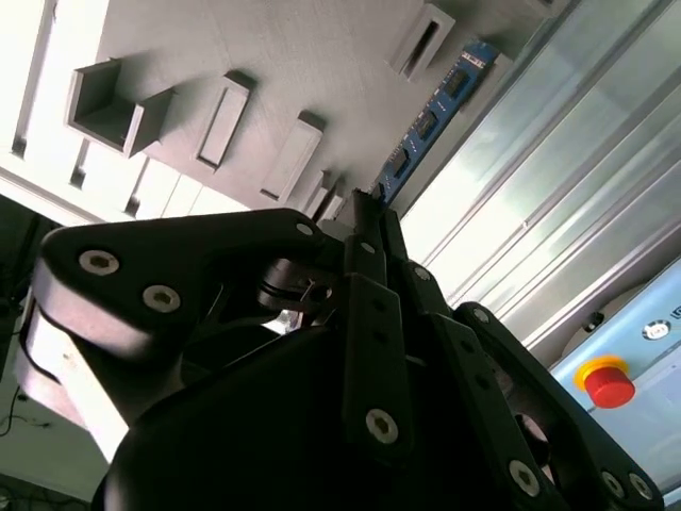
<question>Report the point-to-point distance between the ram @ x=436, y=112 and point x=395, y=298. Give it in centimeters. Not visible? Then just say "absent".</question>
<answer>8.7 cm.</answer>
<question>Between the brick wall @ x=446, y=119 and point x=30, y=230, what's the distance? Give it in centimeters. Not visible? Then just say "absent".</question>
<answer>absent</answer>
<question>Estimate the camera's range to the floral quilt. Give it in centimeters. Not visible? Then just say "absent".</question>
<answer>absent</answer>
<question>From where the camera stands, is point x=608, y=284 or point x=202, y=242 closer?</question>
<answer>Point x=202, y=242.</answer>
